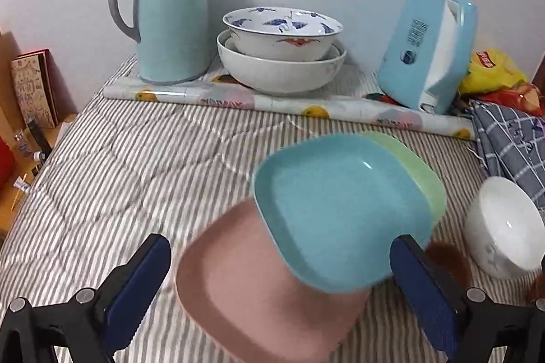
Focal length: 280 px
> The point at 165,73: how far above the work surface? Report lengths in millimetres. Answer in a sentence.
Its height is 24 mm.
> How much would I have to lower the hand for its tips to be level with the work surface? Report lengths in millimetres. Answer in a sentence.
The drop is 117 mm.
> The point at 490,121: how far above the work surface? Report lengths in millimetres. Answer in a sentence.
It's 62 mm up.
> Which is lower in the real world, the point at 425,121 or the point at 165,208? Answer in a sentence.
It's the point at 165,208.
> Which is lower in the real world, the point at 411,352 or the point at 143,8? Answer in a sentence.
It's the point at 411,352.
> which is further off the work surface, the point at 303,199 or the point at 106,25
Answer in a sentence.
The point at 106,25 is higher.
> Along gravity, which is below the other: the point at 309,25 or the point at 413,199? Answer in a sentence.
It's the point at 413,199.
